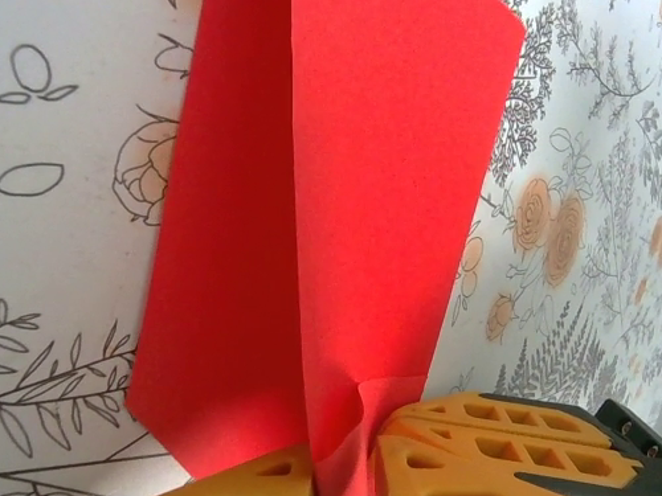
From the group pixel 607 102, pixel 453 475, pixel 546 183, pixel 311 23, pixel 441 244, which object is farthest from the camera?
pixel 607 102

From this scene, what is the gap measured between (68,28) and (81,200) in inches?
0.90

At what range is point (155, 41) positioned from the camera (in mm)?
79

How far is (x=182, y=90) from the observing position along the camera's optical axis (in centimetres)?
8.3

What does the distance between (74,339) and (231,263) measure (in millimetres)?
28

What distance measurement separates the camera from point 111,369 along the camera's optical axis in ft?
0.276

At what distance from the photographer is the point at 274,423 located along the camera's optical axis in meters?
0.103

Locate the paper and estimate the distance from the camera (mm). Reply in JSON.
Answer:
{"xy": [344, 177], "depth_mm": 111}

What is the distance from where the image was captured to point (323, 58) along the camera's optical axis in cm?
9.9

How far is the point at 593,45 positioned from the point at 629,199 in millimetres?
115

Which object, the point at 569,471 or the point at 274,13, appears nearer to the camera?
the point at 274,13

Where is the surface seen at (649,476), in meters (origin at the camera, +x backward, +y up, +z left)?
(-0.125, -0.057, -0.079)

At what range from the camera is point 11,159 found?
0.068 meters

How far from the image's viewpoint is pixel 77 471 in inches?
3.28

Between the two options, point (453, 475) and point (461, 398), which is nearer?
point (453, 475)

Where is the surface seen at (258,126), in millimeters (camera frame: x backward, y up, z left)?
(-91, 21, 12)

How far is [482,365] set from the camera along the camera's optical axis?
0.617 feet

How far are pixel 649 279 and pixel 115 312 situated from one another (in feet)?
1.264
